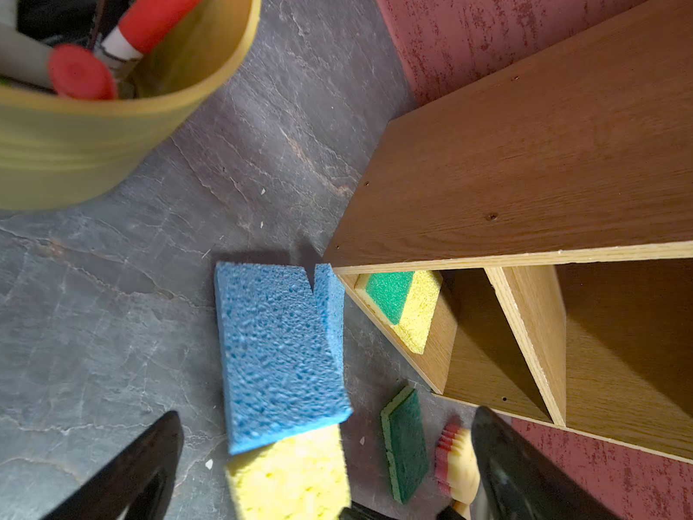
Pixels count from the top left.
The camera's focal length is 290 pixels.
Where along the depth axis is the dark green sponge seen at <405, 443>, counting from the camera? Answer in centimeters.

39.3 cm.

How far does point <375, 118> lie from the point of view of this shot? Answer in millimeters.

421 mm.

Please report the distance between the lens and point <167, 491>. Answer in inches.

3.3 in.

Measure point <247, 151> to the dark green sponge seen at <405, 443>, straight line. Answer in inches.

15.1 in.

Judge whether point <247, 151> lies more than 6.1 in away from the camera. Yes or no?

Yes.

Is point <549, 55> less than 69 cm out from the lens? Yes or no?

Yes.

